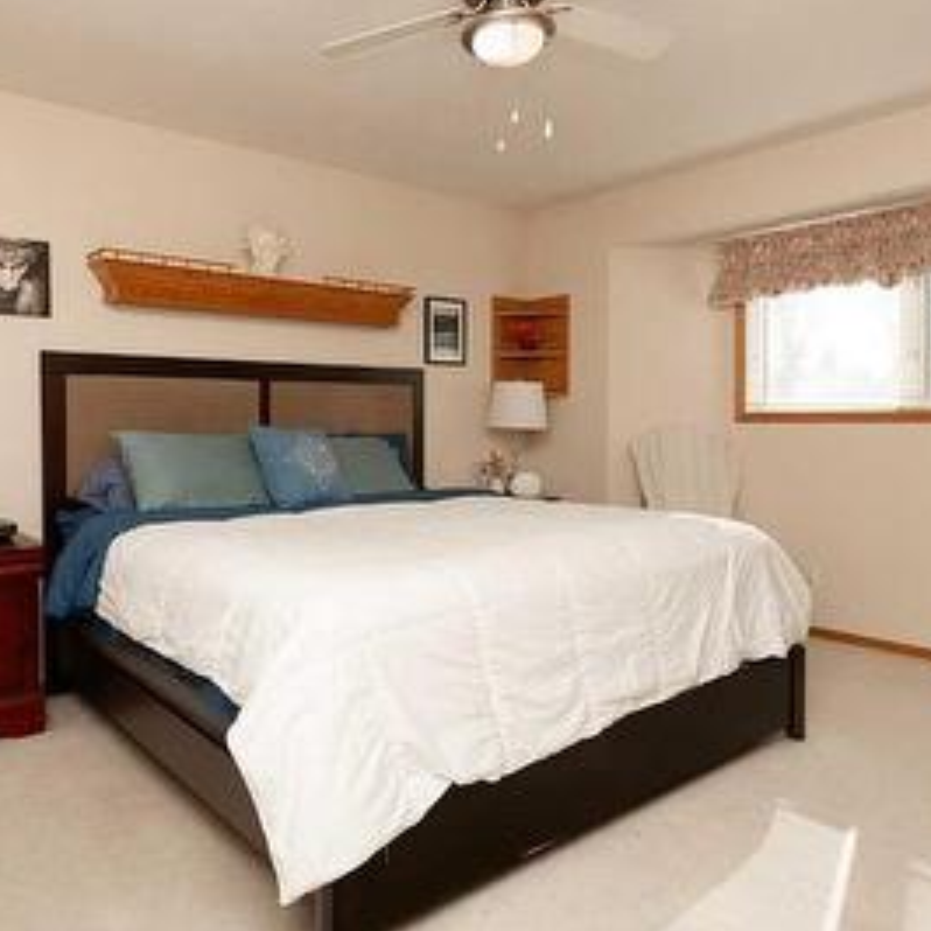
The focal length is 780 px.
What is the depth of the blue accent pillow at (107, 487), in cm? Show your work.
Edge pixels: (74, 497), (133, 497)
True size ≈ 24.0 cm
Size in pixels = 133 - 74 = 59 px
Depth = focal length · true size / size in pixels = 780 · 24.0 / 59 = 317.3 cm
